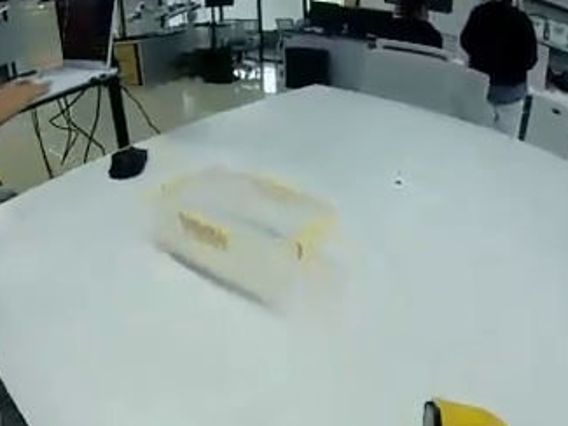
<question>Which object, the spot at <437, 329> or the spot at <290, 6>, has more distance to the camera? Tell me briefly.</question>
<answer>The spot at <290, 6>, by depth.</answer>
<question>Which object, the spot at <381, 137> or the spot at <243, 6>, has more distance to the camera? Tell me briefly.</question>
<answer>The spot at <243, 6>, by depth.</answer>
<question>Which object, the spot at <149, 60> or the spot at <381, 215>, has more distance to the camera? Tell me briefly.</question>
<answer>The spot at <149, 60>, by depth.</answer>
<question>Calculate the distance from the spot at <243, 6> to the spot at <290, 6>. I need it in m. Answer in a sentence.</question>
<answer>The distance is about 0.752 m.</answer>
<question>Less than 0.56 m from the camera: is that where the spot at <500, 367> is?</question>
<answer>yep</answer>
